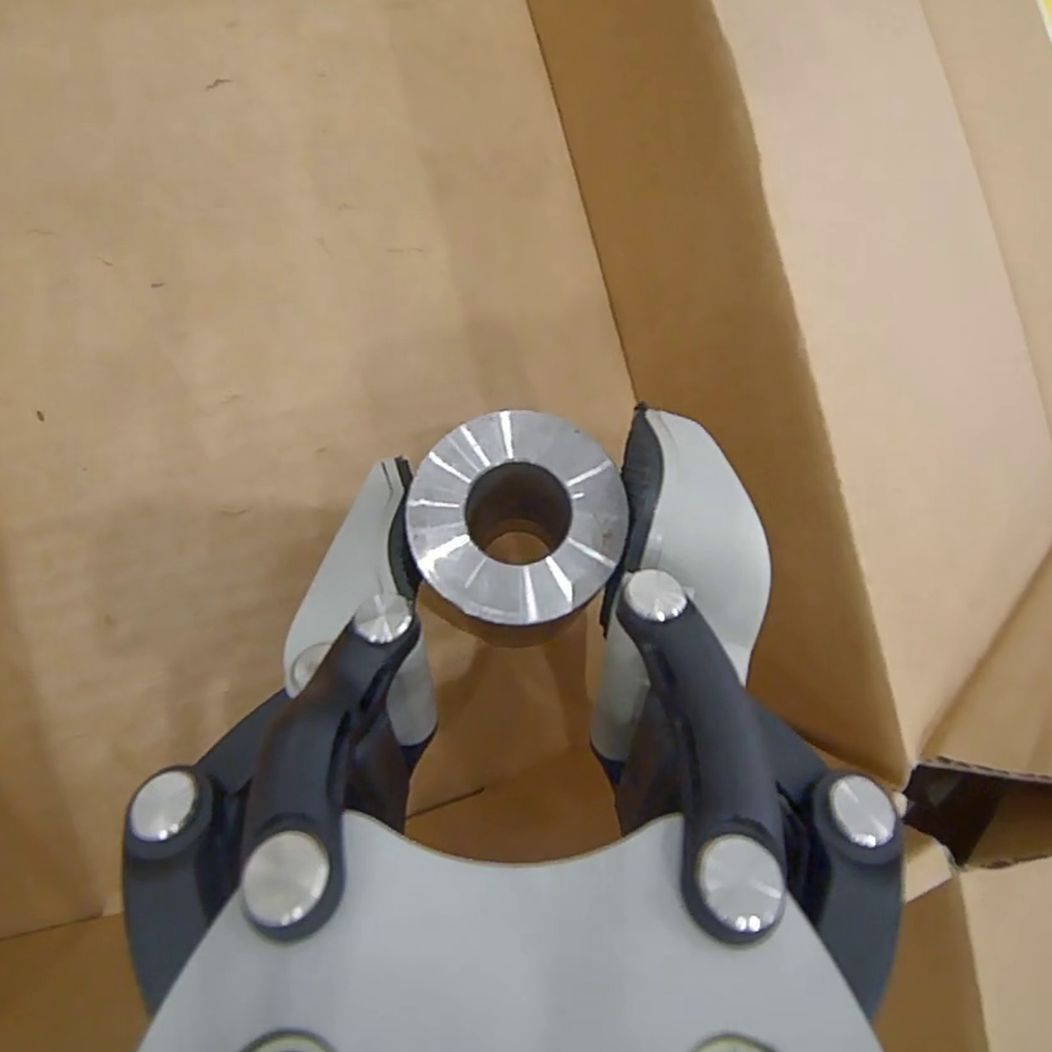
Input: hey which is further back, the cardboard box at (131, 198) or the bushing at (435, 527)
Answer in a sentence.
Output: That's the cardboard box.
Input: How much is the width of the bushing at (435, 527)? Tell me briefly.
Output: Something like 4.1 cm.
